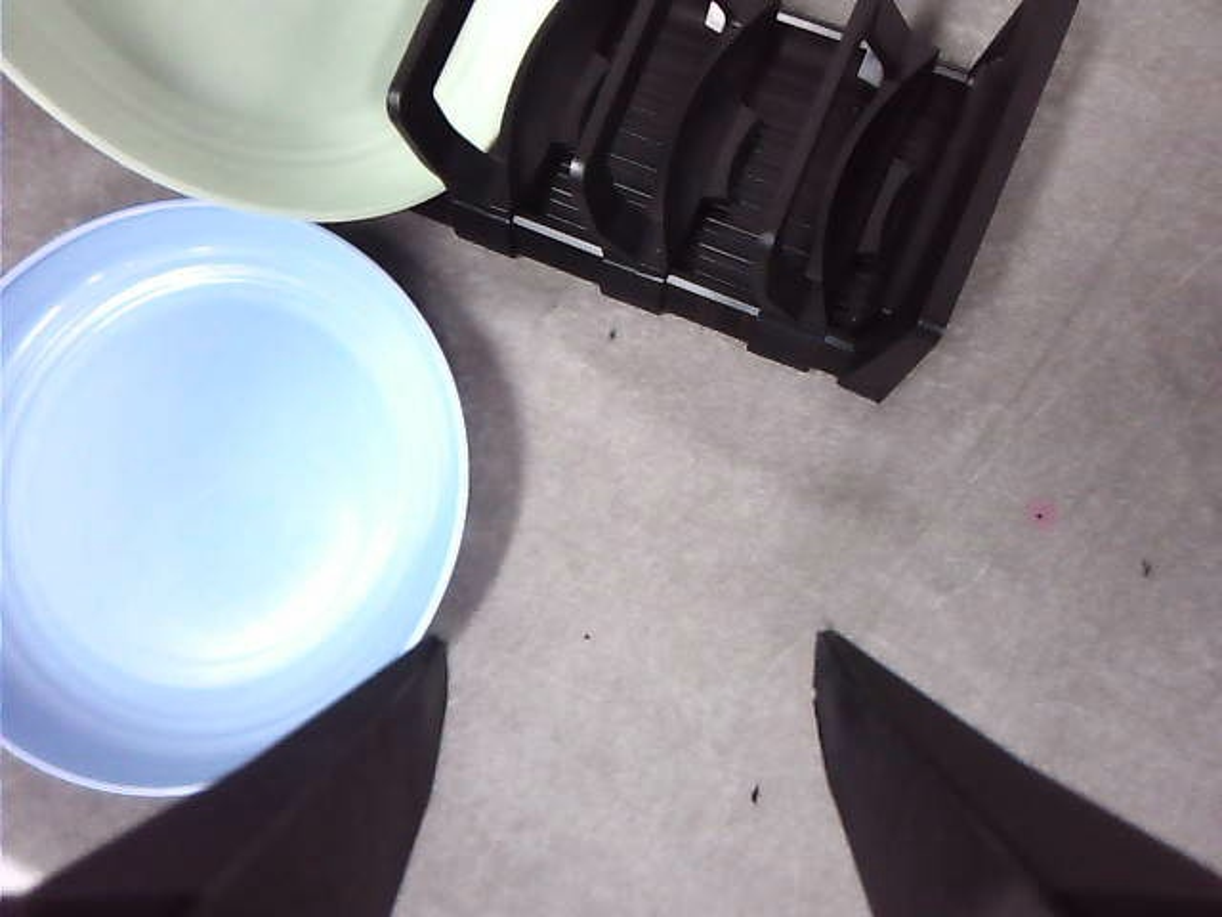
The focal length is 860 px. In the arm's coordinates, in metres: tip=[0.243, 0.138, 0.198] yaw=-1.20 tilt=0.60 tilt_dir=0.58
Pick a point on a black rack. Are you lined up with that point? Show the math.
Black rack: pixel (850, 151)
Spot straight below the gripper: (696, 651)
Gap right in the image ≈ 0.053 m
Gap up in the image ≈ 0.161 m
Image right, in the arm's axes = (cos(yaw), sin(yaw)) = (cos(-1.20), sin(-1.20)) = (0.362, -0.932)
Image up, in the arm's axes = (-sin(yaw), cos(yaw)) = (0.932, 0.362)
Move = gap right * image right + gap up * image up = 0.053 * (0.362, -0.932) + 0.161 * (0.932, 0.362) = (0.169, 0.009) m
New position = tip + move = (0.243, 0.138) + (0.169, 0.009) = (0.412, 0.147) m
Distance to move = sqrt(0.169^2 + 0.009^2) = 0.169 m
Lined up (within 0.02 m)? 0.169 >= 0.02, so no
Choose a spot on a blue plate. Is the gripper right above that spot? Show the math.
Blue plate: pixel (235, 440)
Spot straight below the gripper: (696, 651)
Gap right in the image ≈ -0.163 m
Gap up in the image ≈ 0.072 m
Image right, in the arm's axes = (cos(yaw), sin(yaw)) = (cos(-1.20), sin(-1.20)) = (0.362, -0.932)
Image up, in the arm's axes = (-sin(yaw), cos(yaw)) = (0.932, 0.362)
Move = gap right * image right + gap up * image up = -0.163 * (0.362, -0.932) + 0.072 * (0.932, 0.362) = (0.008, 0.178) m
New position = tip + move = (0.243, 0.138) + (0.008, 0.178) = (0.251, 0.316) m
Distance to move = sqrt(0.008^2 + 0.178^2) = 0.178 m
Lined up (within 0.02 m)? 0.178 >= 0.02, so no
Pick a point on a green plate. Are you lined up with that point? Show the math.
Green plate: pixel (249, 104)
Spot straight below the gripper: (696, 651)
Gap right in the image ≈ -0.138 m
Gap up in the image ≈ 0.170 m
Image right, in the arm's axes = (cos(yaw), sin(yaw)) = (cos(-1.20), sin(-1.20)) = (0.362, -0.932)
Image up, in the arm's axes = (-sin(yaw), cos(yaw)) = (0.932, 0.362)
Move = gap right * image right + gap up * image up = -0.138 * (0.362, -0.932) + 0.170 * (0.932, 0.362) = (0.108, 0.190) m
New position = tip + move = (0.243, 0.138) + (0.108, 0.190) = (0.351, 0.328) m
Distance to move = sqrt(0.108^2 + 0.190^2) = 0.219 m
Lined up (within 0.02 m)? 0.219 >= 0.02, so no
